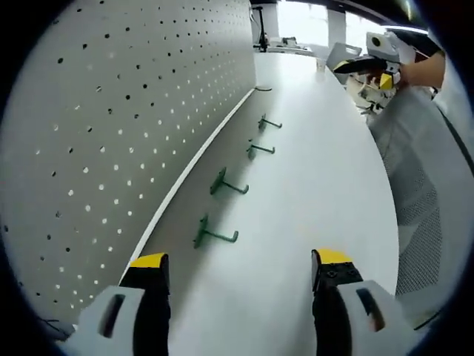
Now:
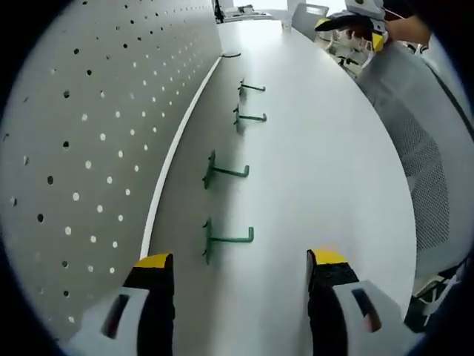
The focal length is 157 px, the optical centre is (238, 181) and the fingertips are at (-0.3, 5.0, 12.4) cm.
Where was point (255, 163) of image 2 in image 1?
[256, 185]
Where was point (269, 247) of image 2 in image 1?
[247, 250]
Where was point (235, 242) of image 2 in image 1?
[222, 238]
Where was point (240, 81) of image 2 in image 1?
[261, 116]
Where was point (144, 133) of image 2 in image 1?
[164, 153]
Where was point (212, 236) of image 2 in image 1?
[206, 230]
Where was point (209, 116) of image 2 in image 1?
[229, 141]
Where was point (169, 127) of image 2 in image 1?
[187, 152]
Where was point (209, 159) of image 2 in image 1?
[220, 173]
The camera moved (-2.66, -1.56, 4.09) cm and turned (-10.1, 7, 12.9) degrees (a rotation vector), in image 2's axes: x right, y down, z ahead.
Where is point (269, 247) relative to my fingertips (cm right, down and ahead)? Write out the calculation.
Match in image 1: (247, 250)
Lens distortion: small
With the camera's turn undone = (247, 250) rotated by (10.1, -7, -12.9) degrees = (239, 218)
Disparity in x = 239 - 269 = -30 px
Pixels from centre = 239 - 238 = 1 px
Depth = (focal length * move right - pixels from centre * move ahead) / disparity = (157 * (-2.66) - 1 * 4.09) / (-30) = (-417.62 - 4.09) / (-30) = -421.71 / (-30) = 14.1 cm
Right of the camera ~ 2.9 cm
Down from the camera ~ 6.4 cm
Offset = (right, down, depth) - fingertips = (2.9, 6.4, 14.1) - (-0.3, 5.0, 12.4) = (3.2, 1.4, 1.7) cm
Is that point where the fingertips would close? no
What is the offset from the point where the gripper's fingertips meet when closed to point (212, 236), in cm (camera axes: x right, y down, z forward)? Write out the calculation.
Match in image 1: (206, 230)
Lens distortion: small
With the camera's turn undone = (206, 230) rotated by (10.1, -7, -12.9) degrees = (196, 210)
Disparity in y = 210 - 236 = -26 px
Pixels from centre = 210 - 181 = 29 px
Depth = (focal length * move down - pixels from centre * move ahead) / disparity = (157 * (-1.56) - 29 * 4.09) / (-26) = (-244.92 - 118.61) / (-26) = -363.53 / (-26) = 14.0 cm
Right of the camera ~ -2.5 cm
Down from the camera ~ 5.2 cm
Offset = (right, down, depth) - fingertips = (-2.5, 5.2, 14.0) - (-0.3, 5.0, 12.4) = (-2.2, 0.2, 1.6) cm
Is that point where the fingertips would close? no
